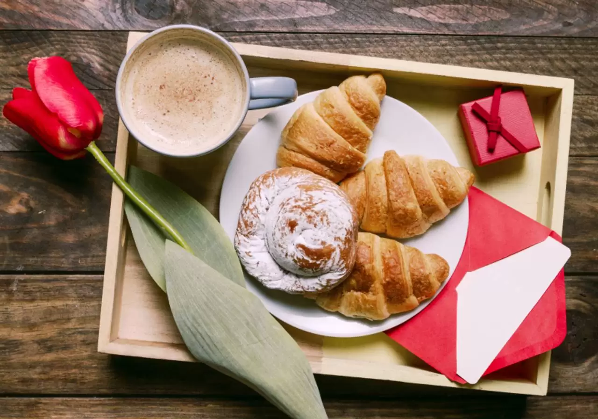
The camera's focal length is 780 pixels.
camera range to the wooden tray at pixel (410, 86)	23.8 in.
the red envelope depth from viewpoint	23.4 in.
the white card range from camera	23.0 in.
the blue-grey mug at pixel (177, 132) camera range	21.5 in.
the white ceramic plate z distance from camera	23.2 in.
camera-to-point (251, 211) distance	21.8 in.
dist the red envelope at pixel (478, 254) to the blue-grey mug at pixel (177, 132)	9.6 in.
